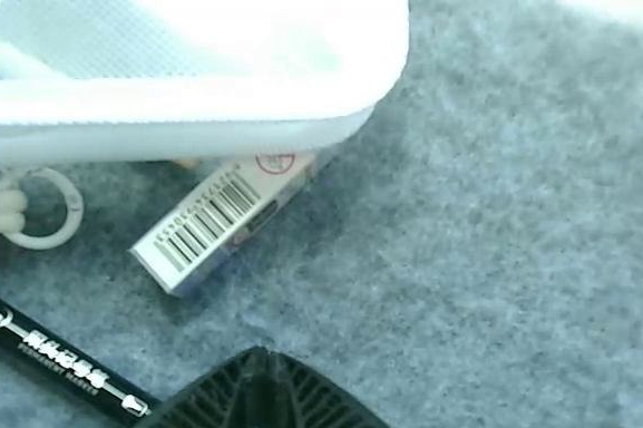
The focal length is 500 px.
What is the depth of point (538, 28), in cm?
14.8
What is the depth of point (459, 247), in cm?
13.8
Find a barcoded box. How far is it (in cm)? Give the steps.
Pixel: (224, 217)
Edge pixels: (152, 276), (287, 153)
Size in the image = √((287 − 152)² + (276 − 153)²) = 183 px
Physical size ≈ 4.5 cm
Depth = focal length × physical size ÷ size in the image = 500 × 4.5 ÷ 183 = 12.3 cm
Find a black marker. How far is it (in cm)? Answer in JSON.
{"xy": [45, 351], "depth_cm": 12.7}
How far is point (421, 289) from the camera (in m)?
0.136
